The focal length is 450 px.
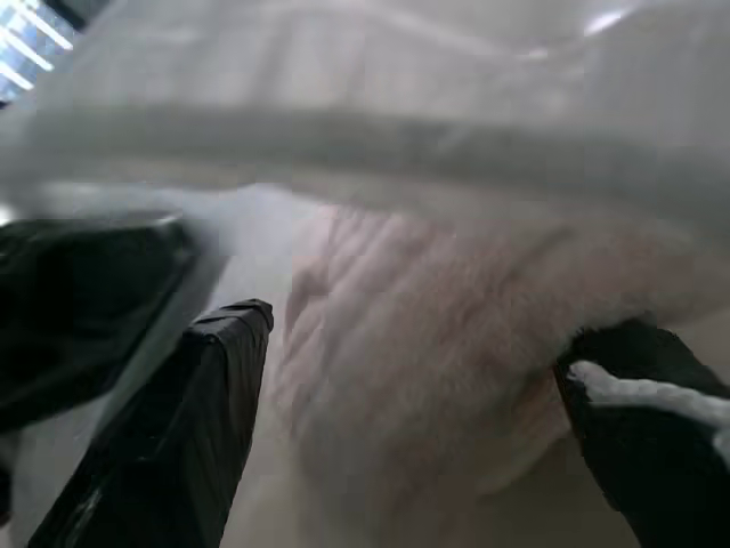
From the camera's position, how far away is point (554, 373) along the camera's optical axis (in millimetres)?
69

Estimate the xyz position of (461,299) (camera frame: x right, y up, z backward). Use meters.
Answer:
(0.018, -0.004, -0.079)

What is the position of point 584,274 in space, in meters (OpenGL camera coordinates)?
(0.034, 0.000, -0.069)

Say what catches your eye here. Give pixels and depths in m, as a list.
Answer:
- towel (455,344): 0.078 m

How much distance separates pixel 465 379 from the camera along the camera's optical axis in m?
0.078

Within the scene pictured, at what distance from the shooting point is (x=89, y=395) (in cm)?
6.5

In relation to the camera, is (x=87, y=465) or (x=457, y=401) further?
(x=457, y=401)

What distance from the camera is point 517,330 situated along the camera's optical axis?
74 mm

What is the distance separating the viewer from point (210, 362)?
6.6cm

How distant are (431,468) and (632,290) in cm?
4.7

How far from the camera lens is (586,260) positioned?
0.227 feet

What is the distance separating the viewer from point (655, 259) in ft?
0.230

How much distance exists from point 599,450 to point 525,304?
0.078 feet

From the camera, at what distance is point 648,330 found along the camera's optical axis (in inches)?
2.56
